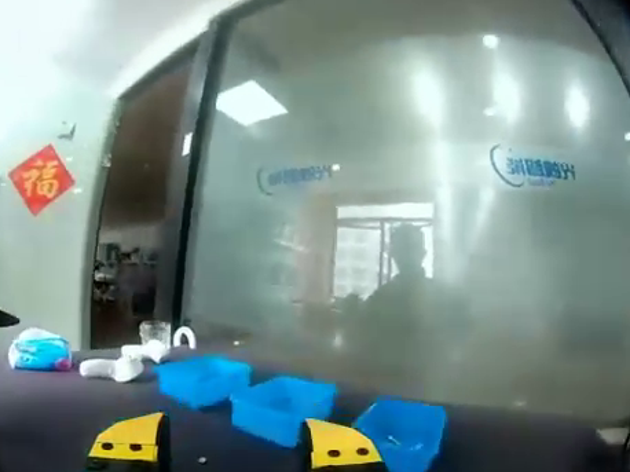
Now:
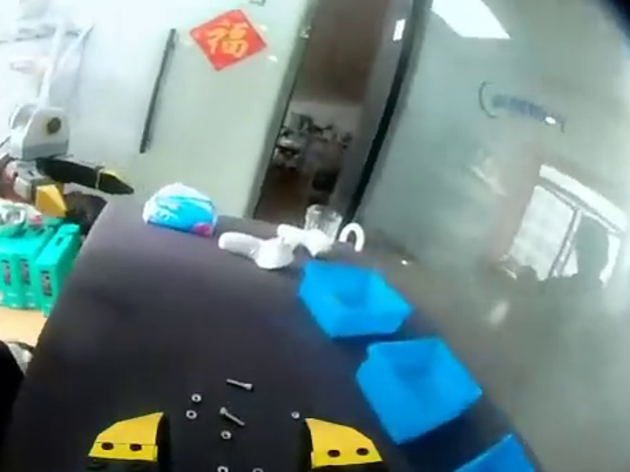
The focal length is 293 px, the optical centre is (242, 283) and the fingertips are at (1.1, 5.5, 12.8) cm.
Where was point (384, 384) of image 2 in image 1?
[259, 418]
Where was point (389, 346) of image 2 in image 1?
[248, 392]
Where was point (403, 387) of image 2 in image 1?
[278, 413]
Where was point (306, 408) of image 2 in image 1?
[207, 454]
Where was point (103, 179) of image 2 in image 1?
out of view
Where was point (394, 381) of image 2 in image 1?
[268, 413]
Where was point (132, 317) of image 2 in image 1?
[42, 445]
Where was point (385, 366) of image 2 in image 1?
[253, 407]
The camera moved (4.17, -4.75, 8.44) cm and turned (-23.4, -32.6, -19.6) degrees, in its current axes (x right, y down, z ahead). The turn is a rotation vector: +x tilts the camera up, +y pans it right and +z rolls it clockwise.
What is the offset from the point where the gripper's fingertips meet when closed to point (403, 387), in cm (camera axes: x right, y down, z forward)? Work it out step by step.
Match in image 1: (278, 413)
Lens distortion: too large to triangulate
Depth: about 26.0 cm
Right of the camera: about 17.0 cm
Down from the camera: about 10.9 cm
From the fingertips = (right, down, depth) - fingertips = (17.0, 10.9, 26.0) - (1.1, 5.5, 12.8) = (15.9, 5.4, 13.2) cm
Is that point where the fingertips would close? no
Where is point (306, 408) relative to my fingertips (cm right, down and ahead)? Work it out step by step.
Match in image 1: (207, 454)
Lens distortion: too large to triangulate
Depth: about 27.6 cm
Right of the camera: about 6.6 cm
Down from the camera: about 12.8 cm
From the fingertips = (right, down, depth) - fingertips = (6.6, 12.8, 27.6) - (1.1, 5.5, 12.8) = (5.5, 7.3, 14.8) cm
Is that point where the fingertips would close? no
